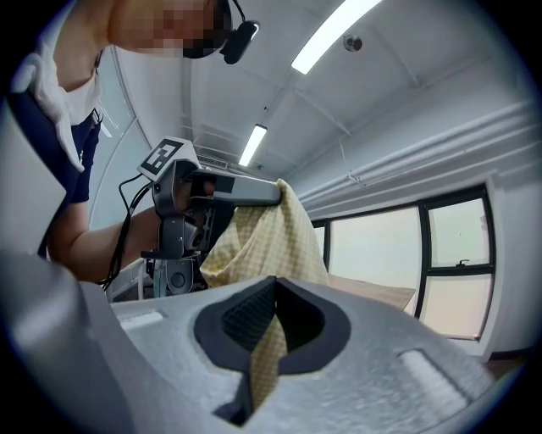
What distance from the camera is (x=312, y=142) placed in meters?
2.692

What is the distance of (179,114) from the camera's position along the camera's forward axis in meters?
2.136

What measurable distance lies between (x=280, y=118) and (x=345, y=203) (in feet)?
6.633

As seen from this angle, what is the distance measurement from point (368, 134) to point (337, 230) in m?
1.952

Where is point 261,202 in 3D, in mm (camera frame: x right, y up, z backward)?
(-13, 13, -143)

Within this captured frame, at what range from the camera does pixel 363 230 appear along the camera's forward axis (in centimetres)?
202.2

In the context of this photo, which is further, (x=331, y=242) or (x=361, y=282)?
(x=331, y=242)

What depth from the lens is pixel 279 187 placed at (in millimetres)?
162

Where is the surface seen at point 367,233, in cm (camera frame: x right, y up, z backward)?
(166.4, -34.8, -193.5)

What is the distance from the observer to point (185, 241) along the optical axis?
0.410 feet

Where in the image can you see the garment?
(269, 240)

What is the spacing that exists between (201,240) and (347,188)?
2.091 meters

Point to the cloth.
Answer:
(266, 360)

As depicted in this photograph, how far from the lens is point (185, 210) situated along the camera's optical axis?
133mm

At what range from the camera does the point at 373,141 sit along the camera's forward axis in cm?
160.2

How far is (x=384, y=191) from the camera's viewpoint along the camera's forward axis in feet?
4.961

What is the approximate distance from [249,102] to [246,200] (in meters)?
2.847

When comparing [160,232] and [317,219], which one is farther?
[317,219]

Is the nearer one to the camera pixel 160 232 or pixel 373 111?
pixel 160 232
